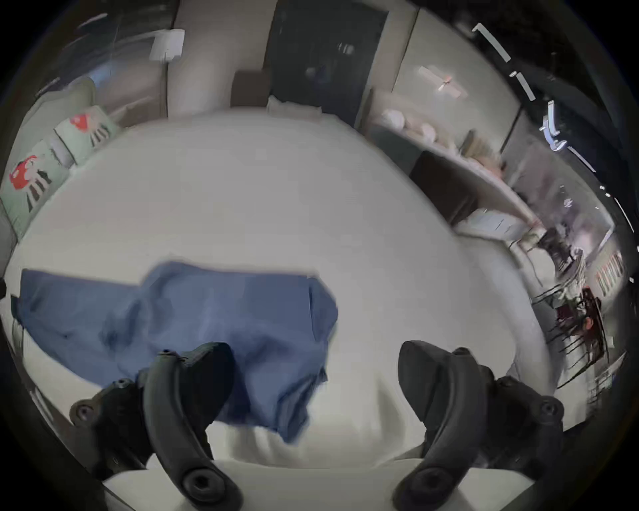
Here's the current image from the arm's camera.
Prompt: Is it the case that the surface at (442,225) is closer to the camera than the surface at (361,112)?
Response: Yes.

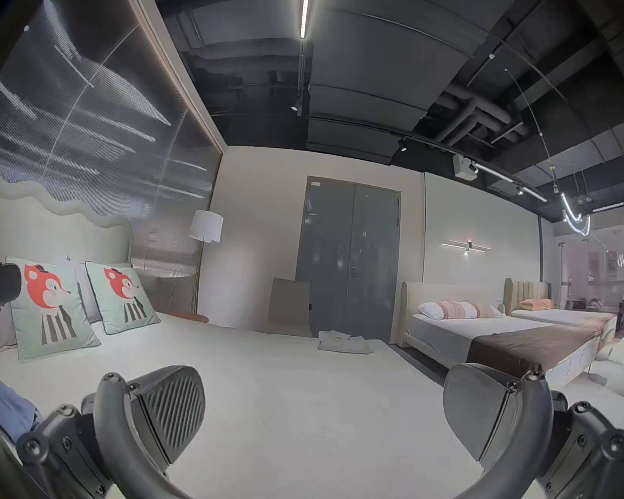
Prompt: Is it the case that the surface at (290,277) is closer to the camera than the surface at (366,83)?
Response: No.

